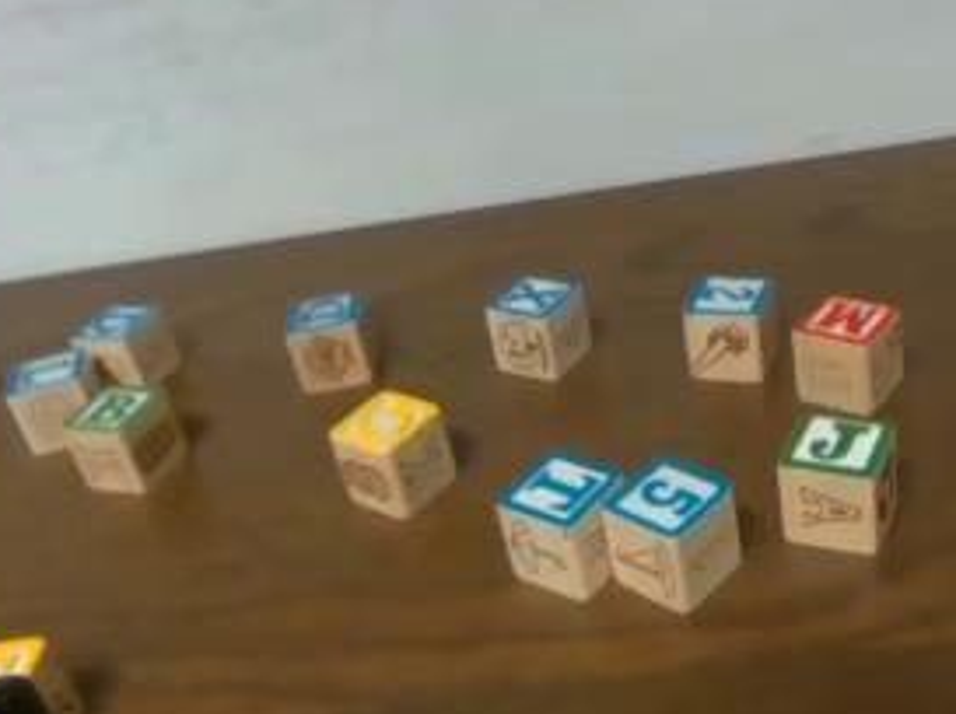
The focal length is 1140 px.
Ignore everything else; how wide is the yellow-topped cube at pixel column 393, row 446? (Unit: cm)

4.4

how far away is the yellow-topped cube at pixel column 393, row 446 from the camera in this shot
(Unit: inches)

15.2

